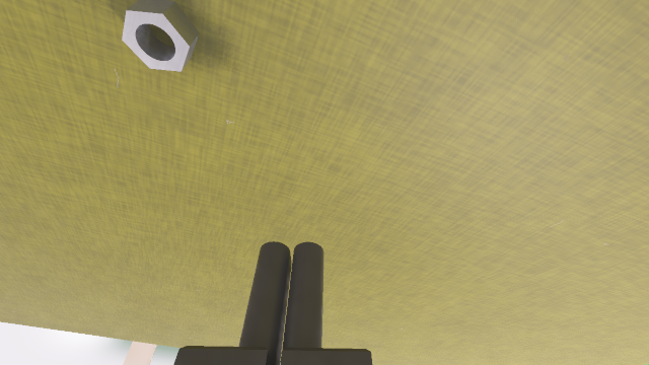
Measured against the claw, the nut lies left.
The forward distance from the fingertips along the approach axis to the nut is 5.1 centimeters.
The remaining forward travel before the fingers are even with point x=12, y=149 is 7.2 centimeters.
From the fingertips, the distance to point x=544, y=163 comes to 12.6 centimeters.
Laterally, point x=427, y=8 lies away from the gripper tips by 4.2 centimeters right.
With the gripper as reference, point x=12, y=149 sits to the left.
